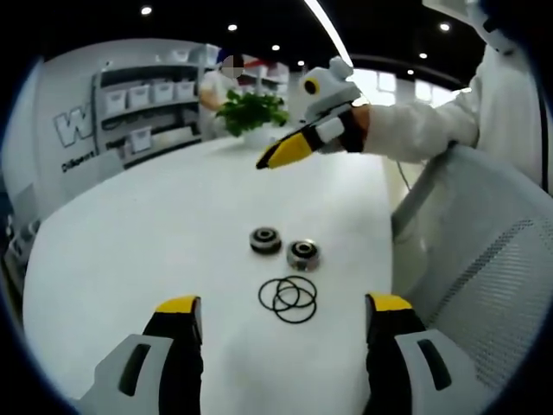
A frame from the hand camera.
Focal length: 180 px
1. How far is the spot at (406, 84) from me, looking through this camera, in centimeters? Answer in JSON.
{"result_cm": 312}
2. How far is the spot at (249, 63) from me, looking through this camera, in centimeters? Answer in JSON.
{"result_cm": 295}
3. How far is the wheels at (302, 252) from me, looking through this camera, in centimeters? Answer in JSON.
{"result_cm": 21}
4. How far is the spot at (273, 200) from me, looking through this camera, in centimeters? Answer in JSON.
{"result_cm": 37}
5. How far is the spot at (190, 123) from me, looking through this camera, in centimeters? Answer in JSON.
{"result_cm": 244}
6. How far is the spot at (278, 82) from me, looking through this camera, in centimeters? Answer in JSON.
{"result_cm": 355}
